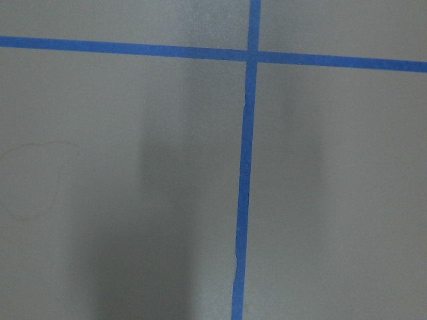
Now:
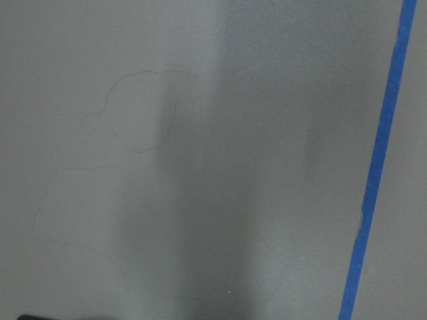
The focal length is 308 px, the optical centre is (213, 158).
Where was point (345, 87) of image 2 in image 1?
[207, 146]
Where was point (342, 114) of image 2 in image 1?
[208, 169]
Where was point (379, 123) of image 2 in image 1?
[240, 174]
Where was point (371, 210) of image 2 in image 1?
[244, 252]
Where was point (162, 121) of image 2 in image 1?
[47, 190]
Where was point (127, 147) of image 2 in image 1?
[15, 217]
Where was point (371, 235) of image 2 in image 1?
[247, 276]
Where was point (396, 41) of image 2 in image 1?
[244, 105]
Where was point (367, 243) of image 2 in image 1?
[244, 283]
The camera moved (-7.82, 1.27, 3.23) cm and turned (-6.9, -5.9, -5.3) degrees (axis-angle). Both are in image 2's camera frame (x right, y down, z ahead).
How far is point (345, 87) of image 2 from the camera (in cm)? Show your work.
Same point in image 1: (207, 146)
Lens distortion: small
Without the rotation = (207, 146) rotated by (6.9, 5.9, 5.3) degrees = (242, 109)
Shift in x = 242 - 345 = -103 px
Pixels from centre = 242 - 213 = 29 px
Depth = (focal length · move right - pixels from centre · move ahead) / shift = (308 · (-7.82) - 29 · 3.23) / (-103) = (-2408.56 - 93.67) / (-103) = -2502.23 / (-103) = 24.3 cm
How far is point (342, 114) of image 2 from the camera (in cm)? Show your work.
Same point in image 1: (208, 169)
Lens distortion: small
Without the rotation = (208, 169) rotated by (6.9, 5.9, 5.3) degrees = (241, 133)
Shift in x = 241 - 342 = -101 px
Pixels from centre = 241 - 213 = 28 px
Depth = (focal length · move right - pixels from centre · move ahead) / shift = (308 · (-7.82) - 28 · 3.23) / (-101) = (-2408.56 - 90.44) / (-101) = -2499 / (-101) = 24.7 cm
